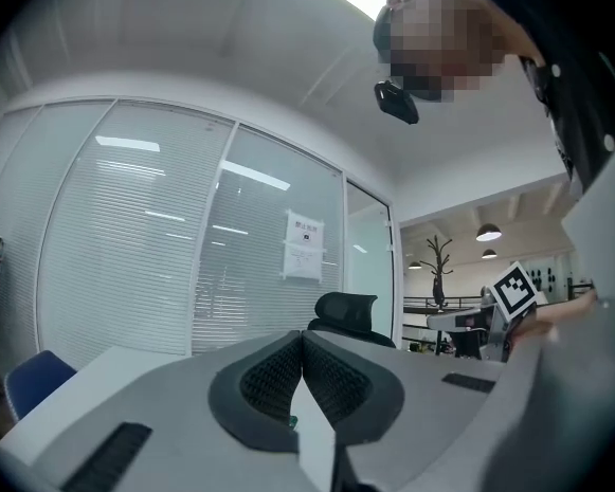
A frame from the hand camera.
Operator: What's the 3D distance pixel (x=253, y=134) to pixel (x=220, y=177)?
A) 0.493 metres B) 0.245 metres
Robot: A
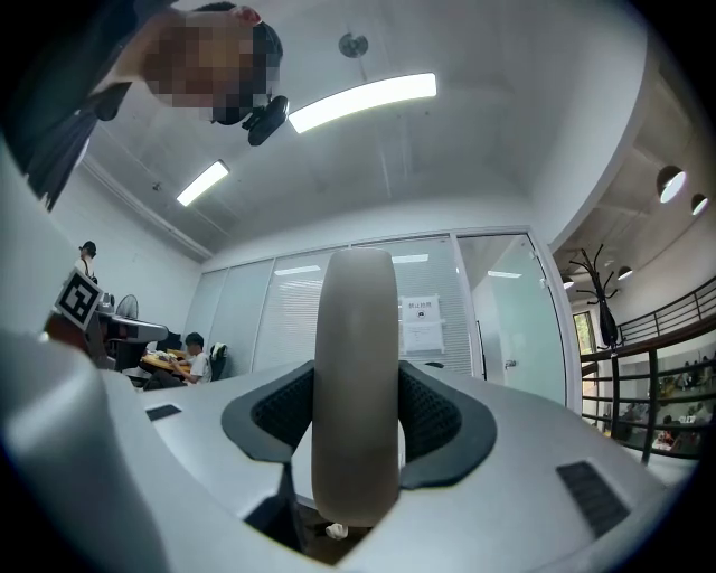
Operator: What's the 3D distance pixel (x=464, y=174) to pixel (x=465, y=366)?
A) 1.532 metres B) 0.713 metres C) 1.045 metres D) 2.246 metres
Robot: D
